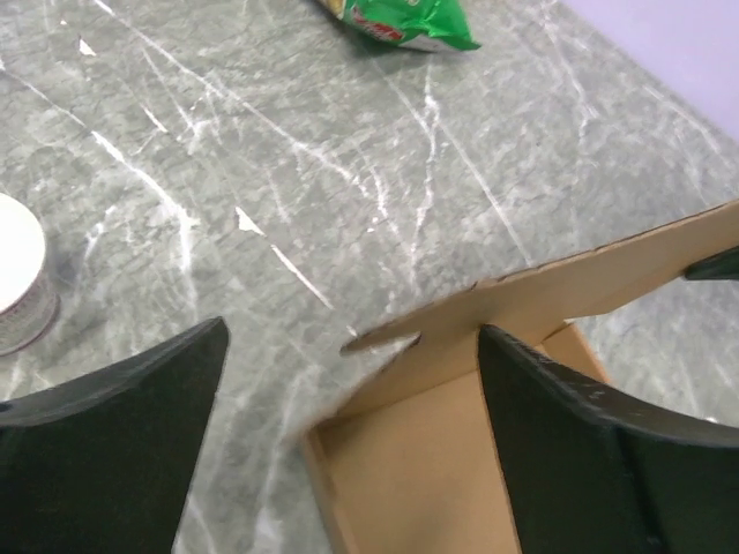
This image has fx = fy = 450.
> From this vantage point, how far off is point (260, 495)?
~23.7 cm
> If I drew a straight line from point (114, 132) to point (20, 383), how long would it be?
~18.1 cm
> Camera-to-point (97, 374) range?
~9.7 cm
> Guess how far point (20, 383) is from the lens.
~22.9 cm
> What's the camera depth reading for point (143, 226)?
~29.0 cm
